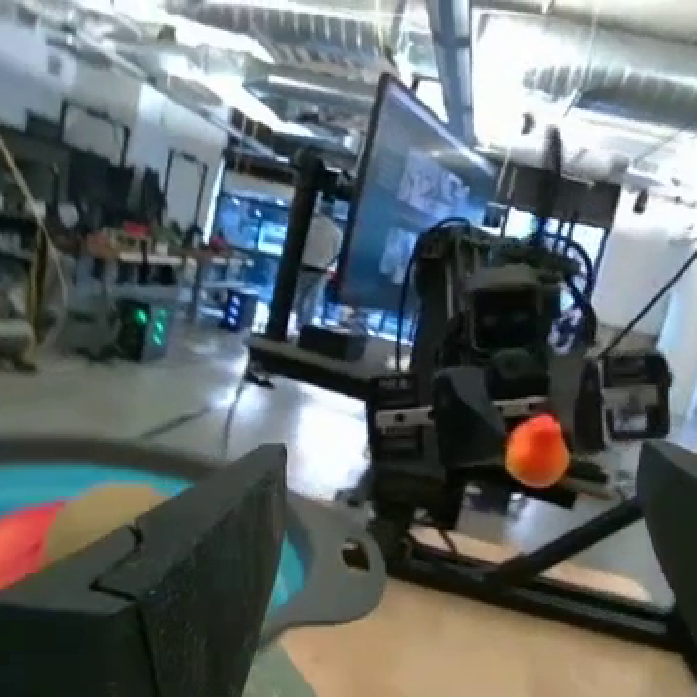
Should the small orange ball at x=537, y=454 be moved right or left so that it lands in the horizontal middle of the photo?
A. right
B. left
B. left
In the photo, is the small orange ball at x=537, y=454 further right or further left than the tan-green oval fruit at x=111, y=504?
A. right
B. left
A. right
In the robot's view, is the small orange ball at x=537, y=454 narrower than 1.9 cm?
A. No
B. Yes
A. No
